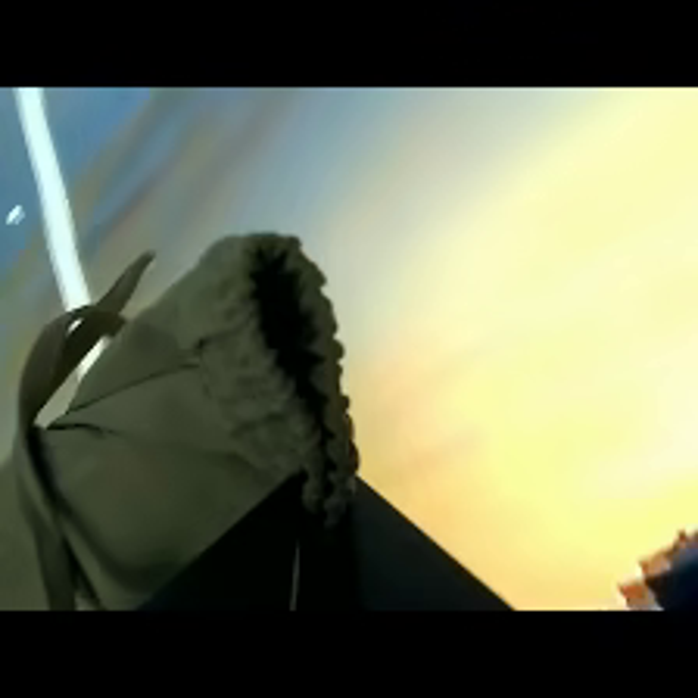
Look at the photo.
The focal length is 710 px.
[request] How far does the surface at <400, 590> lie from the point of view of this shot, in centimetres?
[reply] I'd estimate 10.8cm.
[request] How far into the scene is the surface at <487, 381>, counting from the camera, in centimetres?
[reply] About 23.6cm from the camera.
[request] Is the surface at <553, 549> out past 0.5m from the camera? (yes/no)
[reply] no
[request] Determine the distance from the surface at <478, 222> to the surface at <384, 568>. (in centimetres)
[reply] My estimate is 16.0cm.
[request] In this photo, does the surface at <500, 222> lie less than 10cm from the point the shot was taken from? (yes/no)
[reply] no
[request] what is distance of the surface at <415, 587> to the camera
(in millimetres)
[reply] Maybe 109mm.
